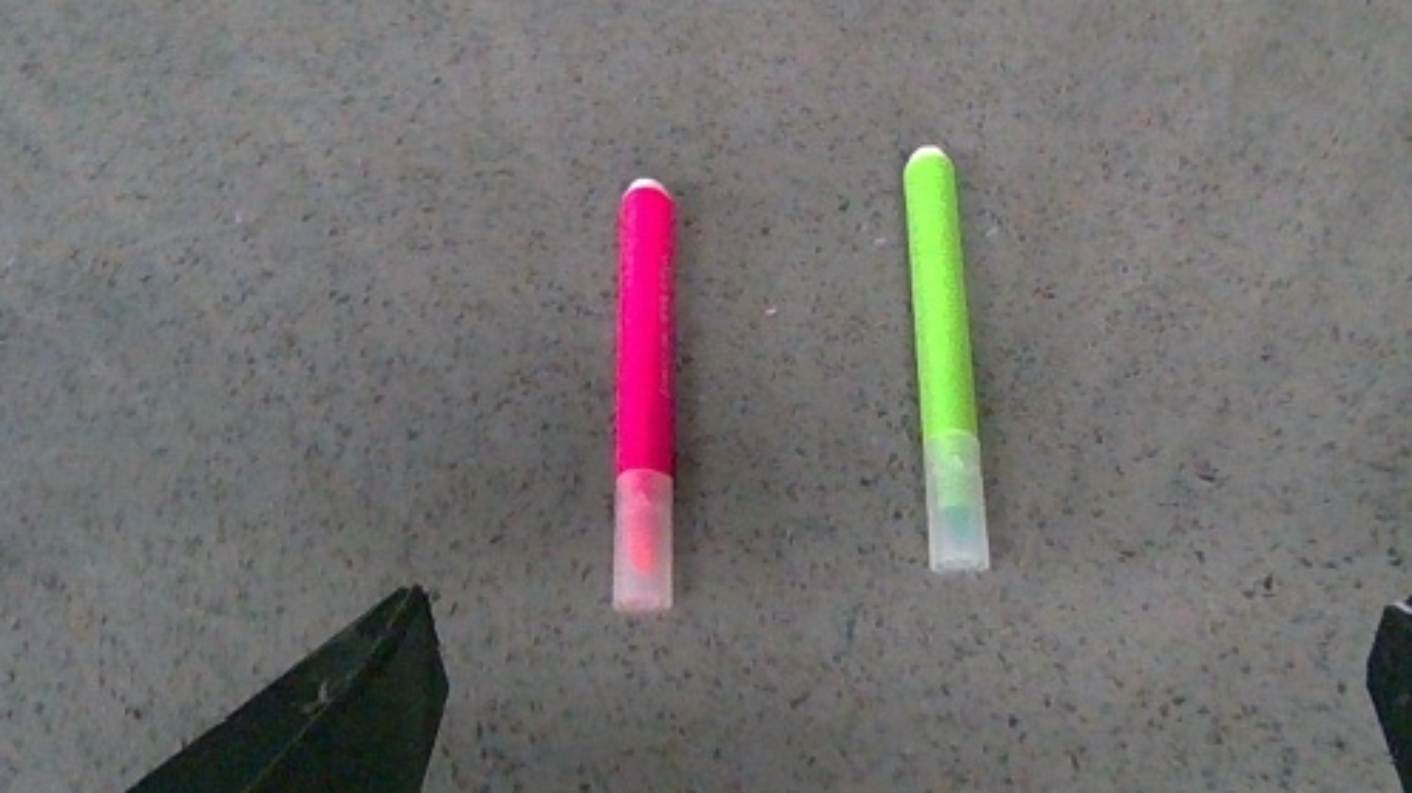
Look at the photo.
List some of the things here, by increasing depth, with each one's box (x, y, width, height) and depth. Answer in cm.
green marker: [903, 145, 86, 426], 29.2 cm
pink marker: [614, 179, 62, 435], 32.6 cm

